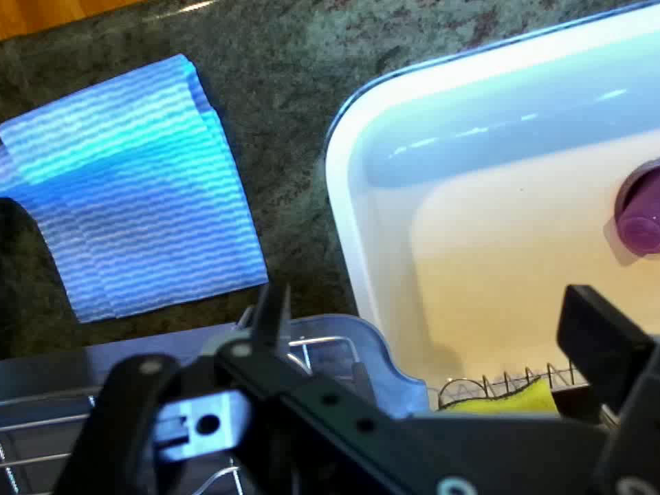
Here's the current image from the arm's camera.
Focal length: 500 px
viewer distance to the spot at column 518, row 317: 61.5 centimeters
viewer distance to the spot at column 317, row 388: 9.5 centimeters
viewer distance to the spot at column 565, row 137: 56.3 centimeters
